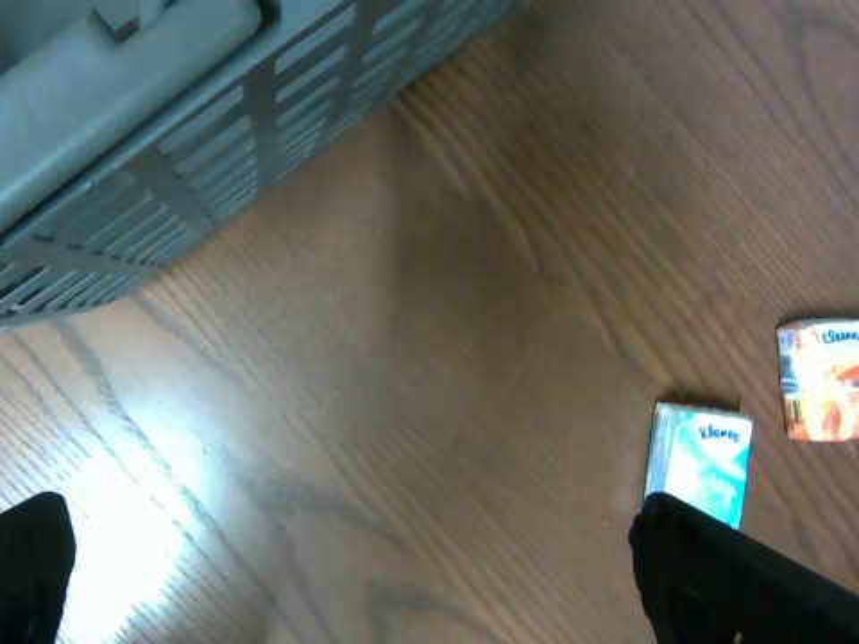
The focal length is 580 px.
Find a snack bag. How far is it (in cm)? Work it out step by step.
Position in the image: (831, 347)
Edges: (827, 321), (840, 439)
Span in the image = √((840 - 827)² + (439 - 321)²) = 119 px
Physical span ≈ 7.3 cm
Depth = focal length × physical span / span in the image = 580 × 7.3 / 119 = 35.6 cm
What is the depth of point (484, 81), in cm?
36.6
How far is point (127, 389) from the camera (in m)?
0.343
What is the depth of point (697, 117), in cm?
37.9
